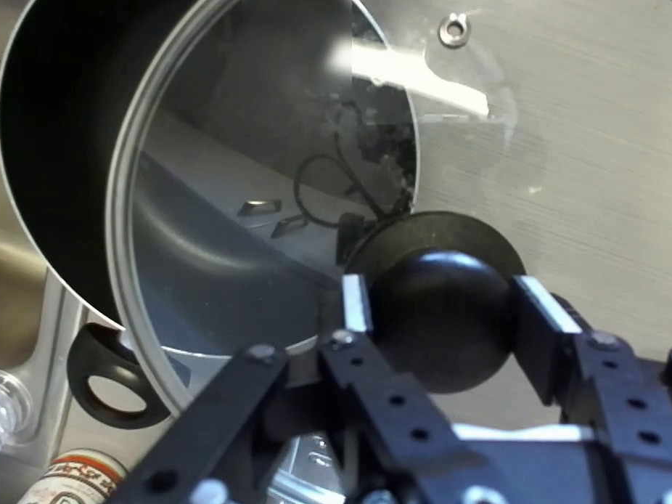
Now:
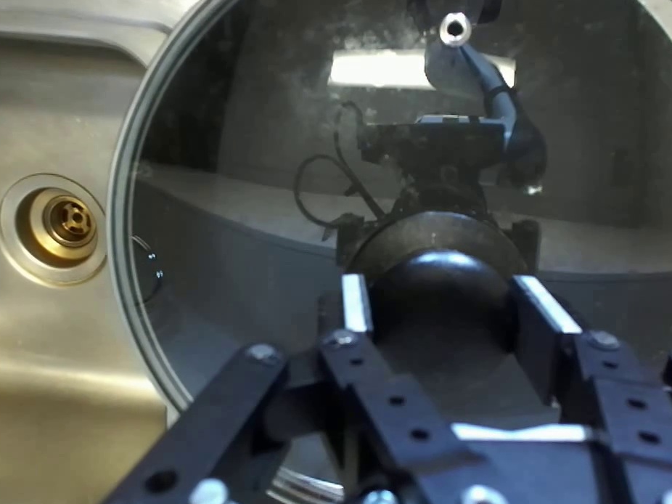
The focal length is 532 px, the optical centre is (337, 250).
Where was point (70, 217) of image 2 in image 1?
hidden
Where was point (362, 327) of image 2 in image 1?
moved
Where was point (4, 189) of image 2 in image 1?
out of view
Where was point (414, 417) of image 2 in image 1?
on the gripper
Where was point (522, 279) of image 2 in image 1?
moved
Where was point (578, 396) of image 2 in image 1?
on the gripper
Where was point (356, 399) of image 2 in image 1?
on the gripper
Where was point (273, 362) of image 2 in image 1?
on the gripper
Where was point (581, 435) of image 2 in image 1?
on the gripper
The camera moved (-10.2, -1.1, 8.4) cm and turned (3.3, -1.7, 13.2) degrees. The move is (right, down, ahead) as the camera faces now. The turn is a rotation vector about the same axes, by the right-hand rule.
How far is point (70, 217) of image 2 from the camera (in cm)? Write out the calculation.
Same point in image 1: hidden, so can't triangulate
Depth by eye ≈ 57.4 cm
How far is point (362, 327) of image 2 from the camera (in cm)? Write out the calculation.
Same point in image 1: it moved, so can't triangulate
Depth by eye ≈ 13.3 cm
